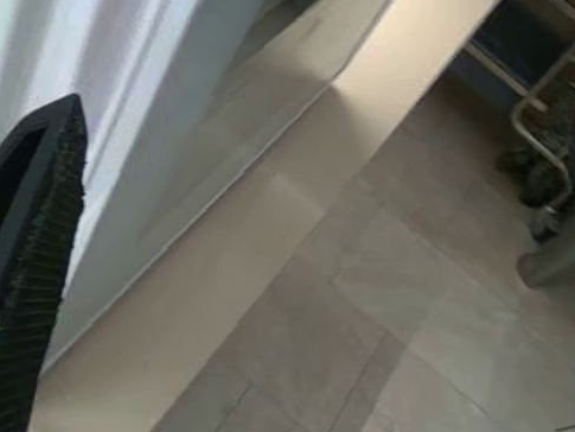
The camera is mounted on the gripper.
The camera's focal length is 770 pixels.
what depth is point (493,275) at 6.5 ft, roughly.
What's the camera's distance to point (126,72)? Approximately 0.7 ft.
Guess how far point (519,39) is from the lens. Looks like 6.5 ft.
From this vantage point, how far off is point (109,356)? About 1.4 ft.
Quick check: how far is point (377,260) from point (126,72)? That's roughly 5.3 ft.
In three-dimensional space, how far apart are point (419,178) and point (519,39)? My estimate is 1.4 ft.
